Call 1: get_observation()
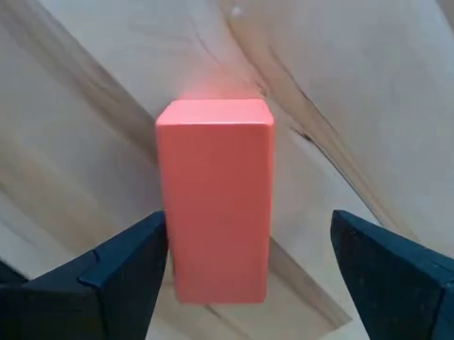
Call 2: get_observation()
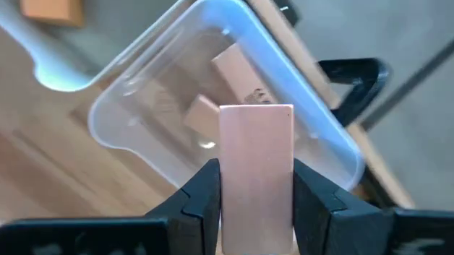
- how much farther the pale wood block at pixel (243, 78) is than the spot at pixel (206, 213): 6.5 inches
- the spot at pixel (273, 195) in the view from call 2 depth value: 3.6 inches
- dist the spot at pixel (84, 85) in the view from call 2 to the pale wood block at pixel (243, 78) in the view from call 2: 5.4 inches
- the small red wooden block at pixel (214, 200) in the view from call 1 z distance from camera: 3.3 inches
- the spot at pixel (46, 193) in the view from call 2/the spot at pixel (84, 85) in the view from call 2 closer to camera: the spot at pixel (84, 85) in the view from call 2
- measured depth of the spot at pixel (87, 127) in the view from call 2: 9.4 inches
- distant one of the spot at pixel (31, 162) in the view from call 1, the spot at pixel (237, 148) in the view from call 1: the spot at pixel (31, 162) in the view from call 1
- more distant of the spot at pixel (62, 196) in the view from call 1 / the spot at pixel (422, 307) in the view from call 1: the spot at pixel (62, 196) in the view from call 1
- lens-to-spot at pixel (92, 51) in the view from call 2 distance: 8.9 inches
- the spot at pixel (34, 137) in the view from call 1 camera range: 4.2 inches
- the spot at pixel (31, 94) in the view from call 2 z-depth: 8.8 inches
